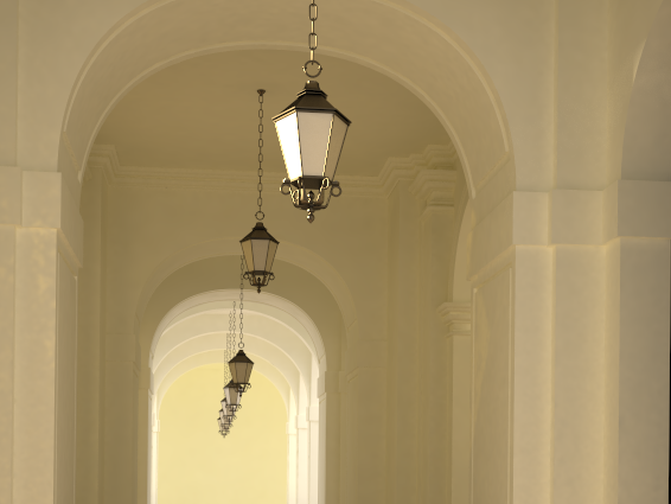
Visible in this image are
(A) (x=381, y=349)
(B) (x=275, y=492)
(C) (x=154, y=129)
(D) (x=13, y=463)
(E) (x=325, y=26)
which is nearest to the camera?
(D) (x=13, y=463)

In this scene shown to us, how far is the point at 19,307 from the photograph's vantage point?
7.95 meters

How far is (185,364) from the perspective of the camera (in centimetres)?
3749

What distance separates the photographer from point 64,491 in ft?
27.2

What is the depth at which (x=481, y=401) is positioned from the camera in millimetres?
9230

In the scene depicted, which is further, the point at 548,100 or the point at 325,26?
the point at 325,26

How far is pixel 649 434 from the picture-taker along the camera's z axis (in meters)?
7.94

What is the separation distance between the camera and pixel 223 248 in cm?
1779

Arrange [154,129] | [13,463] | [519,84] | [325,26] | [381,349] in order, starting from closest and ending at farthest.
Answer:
[13,463]
[519,84]
[325,26]
[154,129]
[381,349]

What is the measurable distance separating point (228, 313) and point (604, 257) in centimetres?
2234

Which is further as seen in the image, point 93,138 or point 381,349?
point 381,349

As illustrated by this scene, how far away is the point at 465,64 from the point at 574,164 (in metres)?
1.25

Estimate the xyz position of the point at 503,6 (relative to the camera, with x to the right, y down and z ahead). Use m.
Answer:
(1.34, -1.90, 8.96)

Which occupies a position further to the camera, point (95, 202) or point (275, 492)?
point (275, 492)

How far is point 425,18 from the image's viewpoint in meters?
8.97

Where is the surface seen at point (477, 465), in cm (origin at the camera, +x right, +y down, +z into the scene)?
(129, 190, 924)

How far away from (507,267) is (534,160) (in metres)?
0.86

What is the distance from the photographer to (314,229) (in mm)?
17181

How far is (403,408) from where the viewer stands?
1571 cm

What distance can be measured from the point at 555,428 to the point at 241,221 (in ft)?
31.6

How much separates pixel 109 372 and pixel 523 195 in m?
9.45

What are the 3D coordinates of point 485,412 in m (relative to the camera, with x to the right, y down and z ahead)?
(1.32, 1.39, 9.09)

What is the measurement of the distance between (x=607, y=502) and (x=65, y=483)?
4399mm
